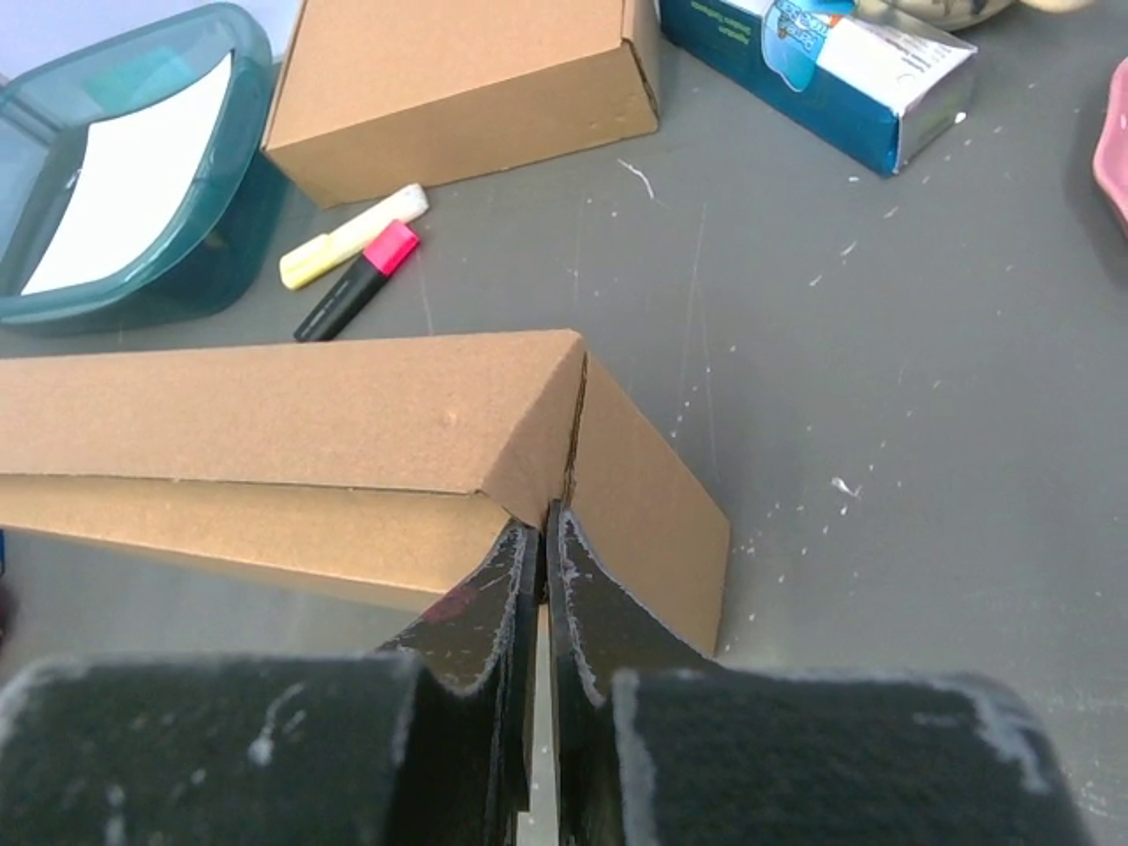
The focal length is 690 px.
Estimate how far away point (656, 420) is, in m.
0.350
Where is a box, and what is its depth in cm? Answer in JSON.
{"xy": [436, 92], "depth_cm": 41.1}
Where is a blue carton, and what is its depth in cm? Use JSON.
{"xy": [875, 89], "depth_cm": 31.9}
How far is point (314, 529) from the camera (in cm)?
19.8
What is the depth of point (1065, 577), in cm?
26.1
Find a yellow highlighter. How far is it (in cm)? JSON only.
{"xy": [339, 245], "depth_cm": 47.1}
